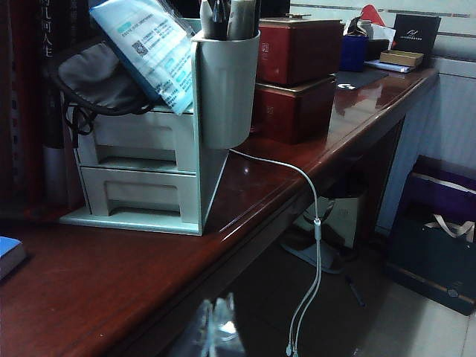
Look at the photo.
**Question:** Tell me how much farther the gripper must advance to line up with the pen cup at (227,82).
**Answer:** Estimated 226 millimeters.

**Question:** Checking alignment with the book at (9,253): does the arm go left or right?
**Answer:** That's left.

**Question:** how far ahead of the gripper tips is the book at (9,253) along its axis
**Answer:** 150 millimeters more.

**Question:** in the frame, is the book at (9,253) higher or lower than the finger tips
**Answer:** The book at (9,253) is higher in the frame.

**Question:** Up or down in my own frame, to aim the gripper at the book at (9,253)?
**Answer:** Move down.

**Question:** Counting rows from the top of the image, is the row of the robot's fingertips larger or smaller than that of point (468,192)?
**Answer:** The row number is larger for the robot's fingertips.

